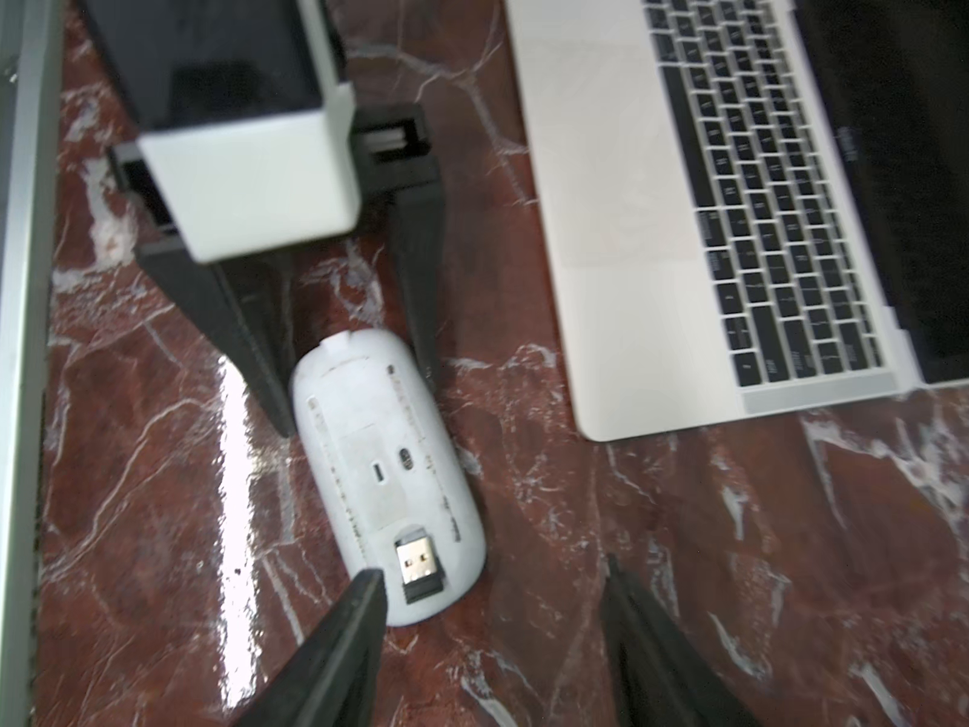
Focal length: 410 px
The depth of the white mouse relative to the laptop, from the camera's perspective: closer.
Given the location of the laptop at <812, 170>, the move that brings the keyboard at <796, 322> there in camera terms is 3.1 cm to the right, 9.3 cm up and 2.7 cm forward.
Horizontal move in the image needed to bring the laptop to the white mouse: left.
Vertical direction in the photo, the laptop to the white mouse: down.
